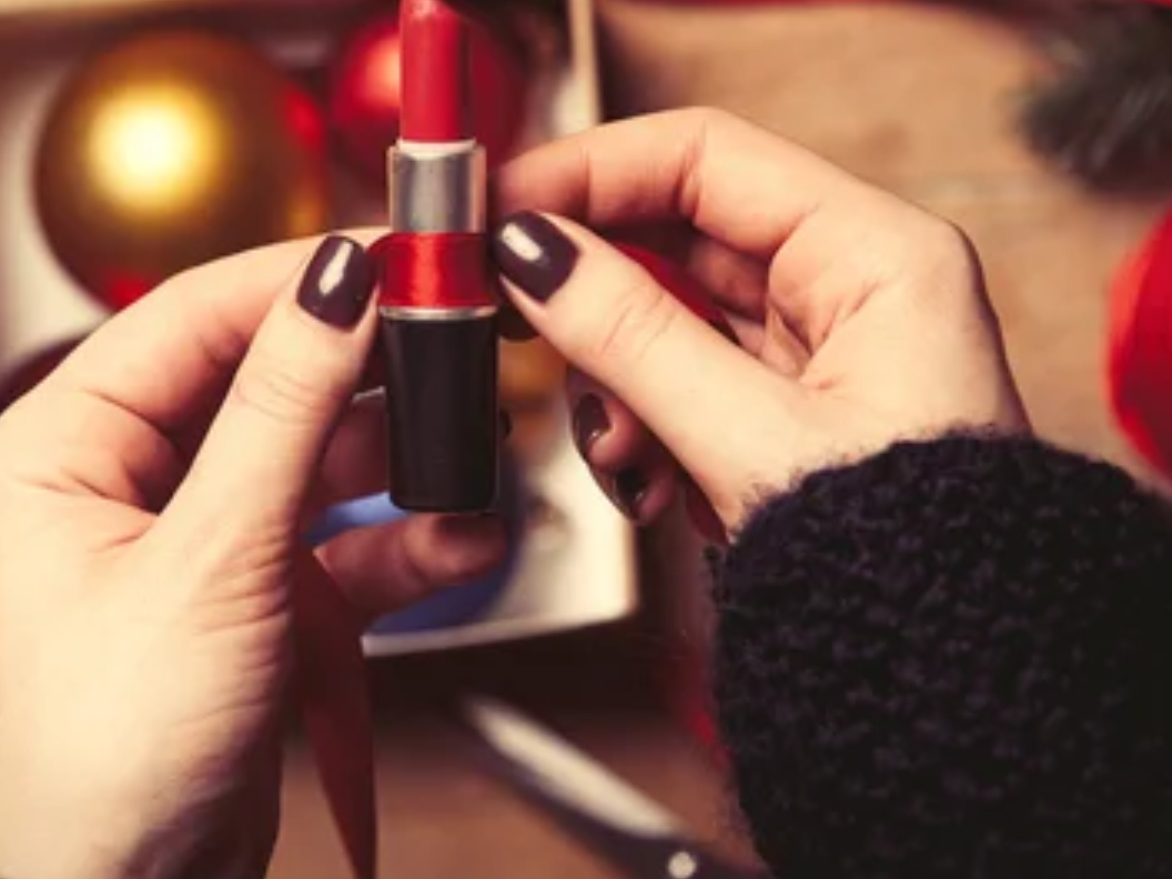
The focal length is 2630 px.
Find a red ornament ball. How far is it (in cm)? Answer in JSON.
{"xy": [381, 94], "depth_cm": 52.0}
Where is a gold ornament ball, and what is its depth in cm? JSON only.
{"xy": [174, 161], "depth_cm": 50.6}
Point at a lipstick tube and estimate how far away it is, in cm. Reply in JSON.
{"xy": [441, 274], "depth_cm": 41.9}
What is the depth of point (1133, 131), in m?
0.539
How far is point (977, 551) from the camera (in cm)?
39.7
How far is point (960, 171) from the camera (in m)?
0.562
